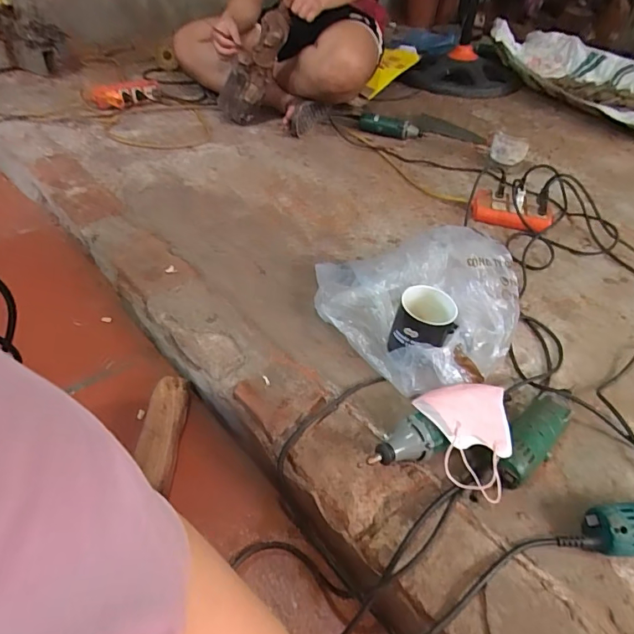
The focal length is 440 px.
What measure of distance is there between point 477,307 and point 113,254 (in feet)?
2.05

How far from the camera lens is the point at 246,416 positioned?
0.58 meters

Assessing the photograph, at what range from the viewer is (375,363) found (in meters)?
0.63

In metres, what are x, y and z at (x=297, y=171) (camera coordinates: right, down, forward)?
(-0.049, -0.376, 1.144)

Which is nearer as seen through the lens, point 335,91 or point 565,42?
point 335,91

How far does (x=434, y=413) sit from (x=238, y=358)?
0.930 feet

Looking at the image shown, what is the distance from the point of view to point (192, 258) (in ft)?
2.65

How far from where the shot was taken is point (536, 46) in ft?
7.17

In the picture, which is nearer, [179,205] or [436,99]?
[179,205]

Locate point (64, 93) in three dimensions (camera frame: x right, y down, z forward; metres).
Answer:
(-0.745, -0.661, 1.355)

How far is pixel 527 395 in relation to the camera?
2.060 feet

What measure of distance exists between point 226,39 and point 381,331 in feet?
3.24

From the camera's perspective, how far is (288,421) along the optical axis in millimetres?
551

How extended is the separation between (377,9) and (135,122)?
94.4 centimetres

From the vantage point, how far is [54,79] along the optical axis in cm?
140.8

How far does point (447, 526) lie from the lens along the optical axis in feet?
1.48

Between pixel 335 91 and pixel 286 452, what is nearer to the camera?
pixel 286 452

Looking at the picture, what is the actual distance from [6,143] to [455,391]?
4.092 ft

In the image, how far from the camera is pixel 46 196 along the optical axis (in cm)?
102.5

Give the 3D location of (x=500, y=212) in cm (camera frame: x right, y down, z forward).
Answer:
(42.2, -24.0, 98.4)

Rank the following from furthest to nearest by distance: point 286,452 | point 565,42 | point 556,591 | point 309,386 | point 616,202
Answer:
point 565,42
point 616,202
point 309,386
point 286,452
point 556,591

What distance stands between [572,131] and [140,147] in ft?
4.55

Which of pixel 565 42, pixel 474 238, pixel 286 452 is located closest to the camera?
pixel 286 452
